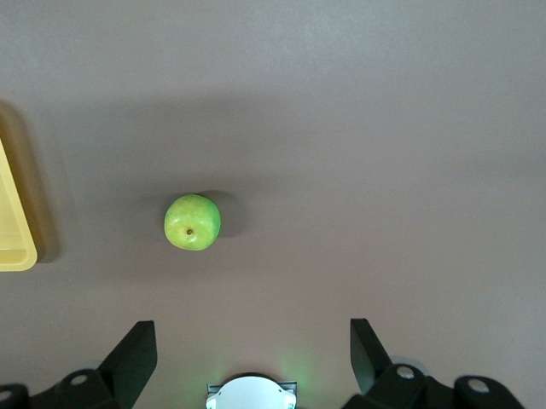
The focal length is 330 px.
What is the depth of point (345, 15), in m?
0.418
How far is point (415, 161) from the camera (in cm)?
49.7
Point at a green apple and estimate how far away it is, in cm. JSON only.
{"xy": [192, 217], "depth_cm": 45.5}
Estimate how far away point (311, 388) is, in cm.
68.9
